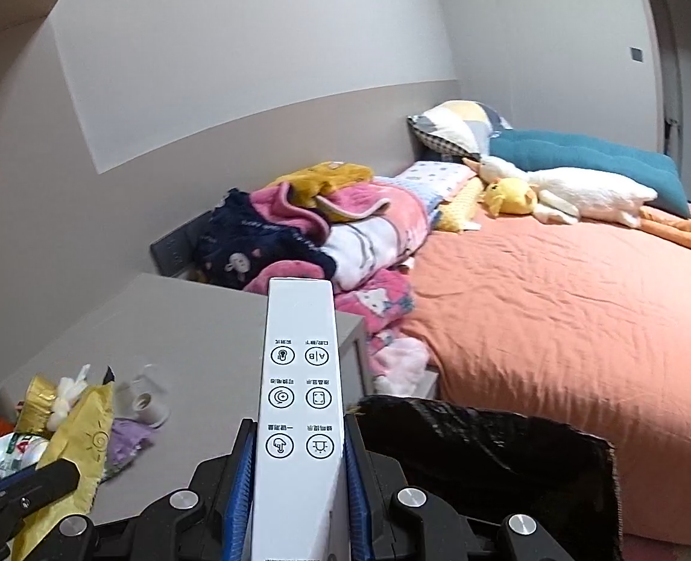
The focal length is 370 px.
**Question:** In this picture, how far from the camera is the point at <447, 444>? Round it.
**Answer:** 0.38 m

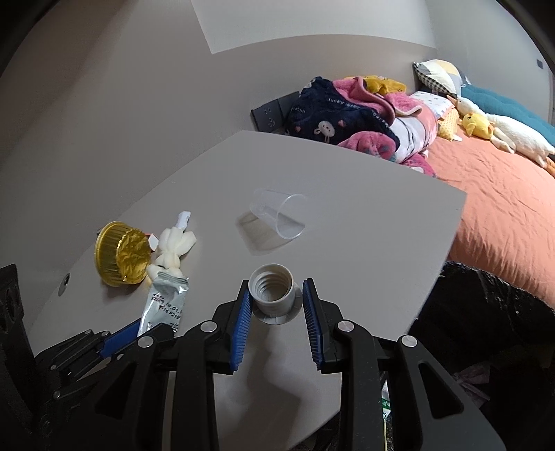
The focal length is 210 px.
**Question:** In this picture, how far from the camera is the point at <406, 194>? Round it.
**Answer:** 0.20 m

